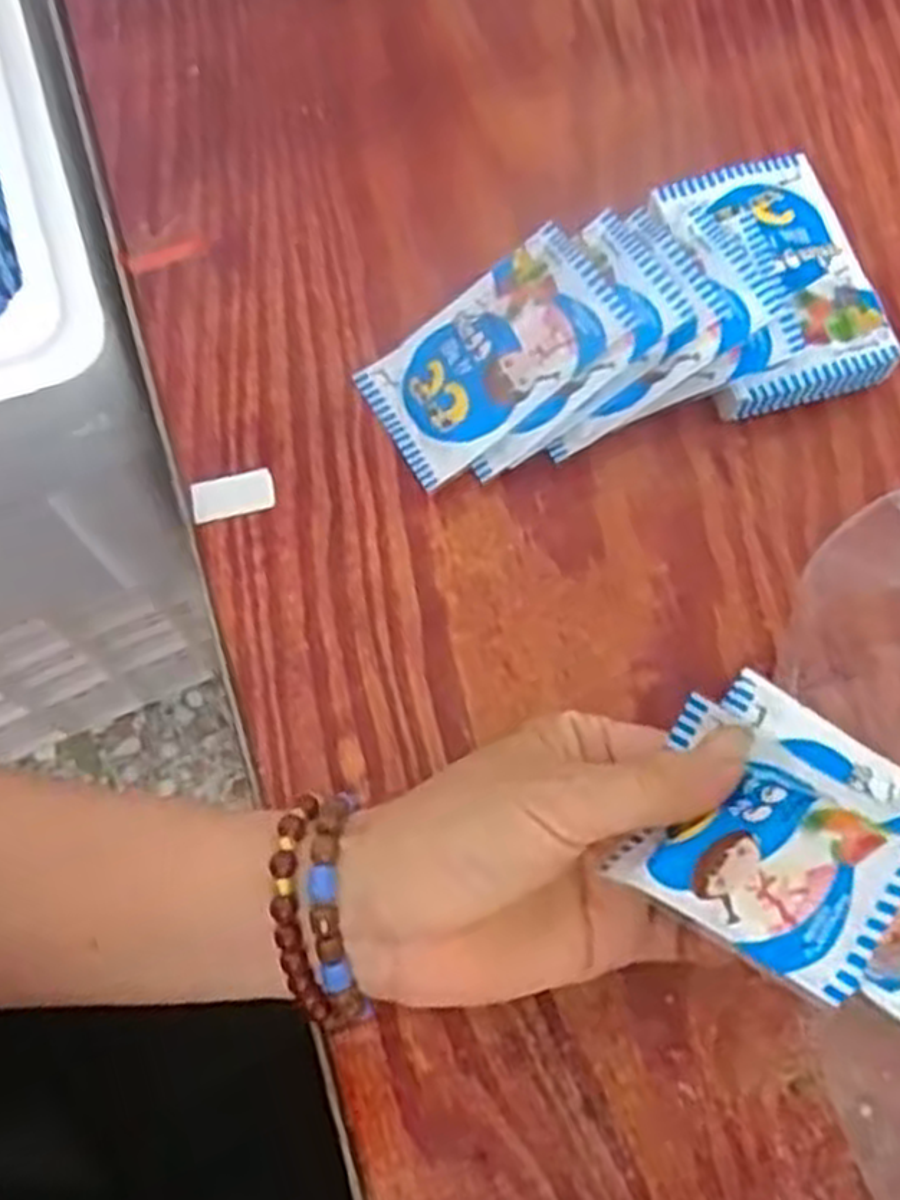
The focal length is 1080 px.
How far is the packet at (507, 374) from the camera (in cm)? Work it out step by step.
Edges: (390, 439), (601, 277)
True size ≈ 10.6 cm
Size in the image = √((601 − 390)² + (439 − 277)²) = 266 px
Distance = focal length × true size / size in the image = 1080 × 10.6 / 266 = 43.0 cm
